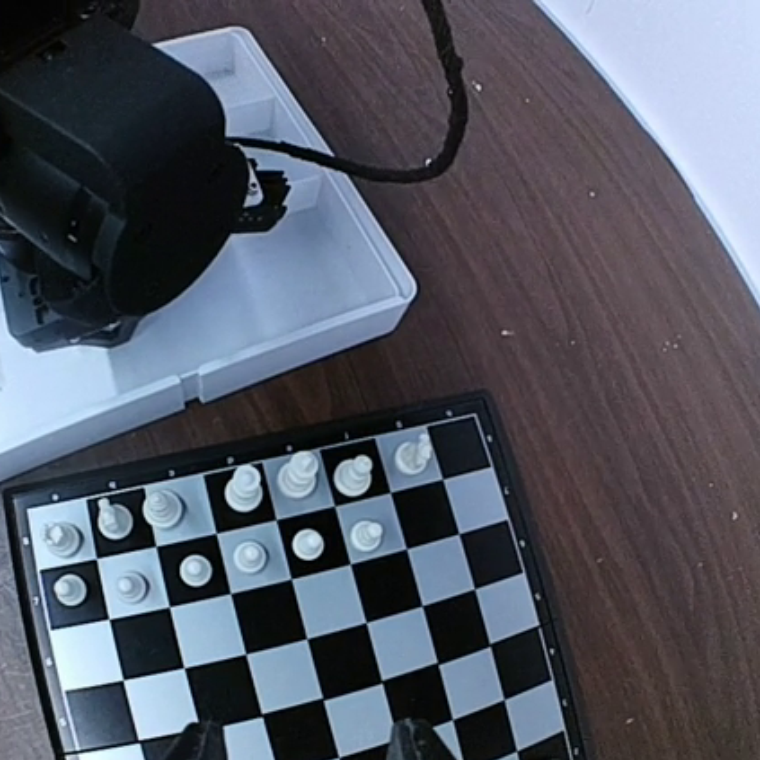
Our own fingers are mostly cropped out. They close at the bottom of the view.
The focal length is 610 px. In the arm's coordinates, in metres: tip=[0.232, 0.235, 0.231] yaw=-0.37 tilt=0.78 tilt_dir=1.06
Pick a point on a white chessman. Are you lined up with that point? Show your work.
White chessman: pixel (299, 471)
Spot straight below the gripper: (250, 682)
Error right in the picture ≈ 0.021 m
Error up in the picture ≈ 0.100 m
Picture right, in the arm's axes = (cos(yaw), sin(yaw)) = (cos(-0.37), sin(-0.37)) = (0.932, -0.362)
Picture up, in the arm's axes = (-sin(yaw), cos(yaw)) = (0.362, 0.932)
Move = error right × picture right + error up × picture up = 0.021 × (0.932, -0.362) + 0.100 × (0.362, 0.932) = (0.056, 0.086) m
Goal = tip + move = (0.232, 0.235) + (0.056, 0.086) = (0.288, 0.321) m
Length of the move = √(0.056² + 0.086²) = 0.103 m
Lined up (within 0.02 m)? 0.103 ≥ 0.02, so no
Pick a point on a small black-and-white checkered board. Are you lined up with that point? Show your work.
Small black-and-white checkered board: pixel (299, 654)
Spot straight below the gripper: (250, 682)
Error right in the picture ≈ 0.024 m
Error up in the picture ≈ 0.013 m
Picture right, in the arm's axes = (cos(yaw), sin(yaw)) = (cos(-0.37), sin(-0.37)) = (0.932, -0.362)
Picture up, in the arm's axes = (-sin(yaw), cos(yaw)) = (0.362, 0.932)
Move = error right × picture right + error up × picture up = 0.024 × (0.932, -0.362) + 0.013 × (0.362, 0.932) = (0.027, 0.003) m
Goal = tip + move = (0.232, 0.235) + (0.027, 0.003) = (0.259, 0.238) m
Length of the move = √(0.027² + 0.003²) = 0.027 m
Lined up (within 0.02 m)? 0.027 ≥ 0.02, so no
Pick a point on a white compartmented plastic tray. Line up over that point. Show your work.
White compartmented plastic tray: pixel (291, 295)
Spot straight below the gripper: (250, 682)
Error right in the picture ≈ 0.023 m
Error up in the picture ≈ 0.222 m
Picture right, in the arm's axes = (cos(yaw), sin(yaw)) = (cos(-0.37), sin(-0.37)) = (0.932, -0.362)
Picture up, in the arm's axes = (-sin(yaw), cos(yaw)) = (0.362, 0.932)
Move = error right × picture right + error up × picture up = 0.023 × (0.932, -0.362) + 0.222 × (0.362, 0.932) = (0.102, 0.199) m
Goal = tip + move = (0.232, 0.235) + (0.102, 0.199) = (0.334, 0.434) m
Length of the move = √(0.102² + 0.199²) = 0.224 m
Lined up already (within 0.02 m)? 0.224 ≥ 0.02, so no
